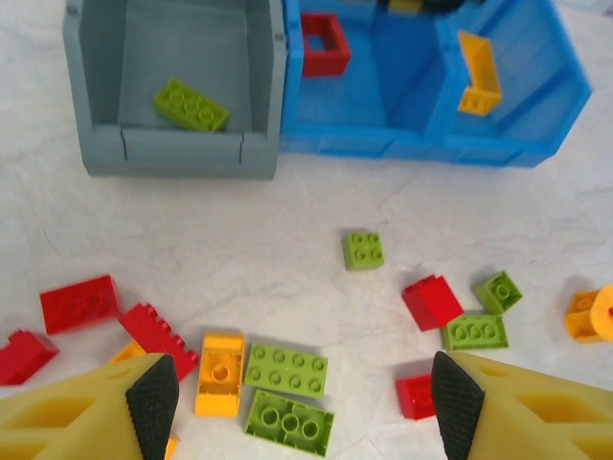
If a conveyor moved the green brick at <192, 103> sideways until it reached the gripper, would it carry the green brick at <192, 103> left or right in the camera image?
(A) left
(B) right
B
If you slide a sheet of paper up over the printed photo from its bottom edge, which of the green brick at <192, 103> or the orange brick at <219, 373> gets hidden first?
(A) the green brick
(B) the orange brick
B
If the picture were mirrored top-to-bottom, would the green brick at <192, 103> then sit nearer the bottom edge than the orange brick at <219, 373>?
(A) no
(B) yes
B
